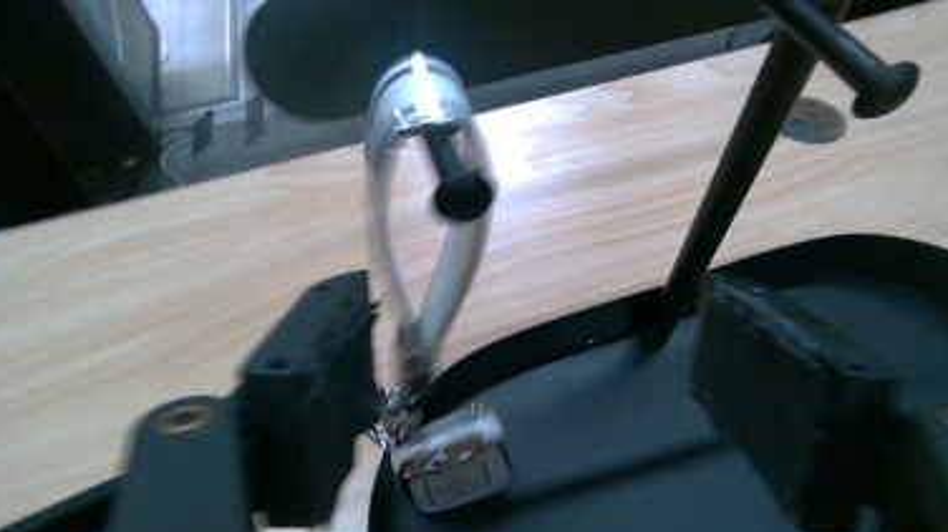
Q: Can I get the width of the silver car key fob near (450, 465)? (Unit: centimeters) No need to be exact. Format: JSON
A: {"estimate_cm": 4}
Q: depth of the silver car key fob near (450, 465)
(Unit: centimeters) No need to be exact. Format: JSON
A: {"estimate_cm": 19}
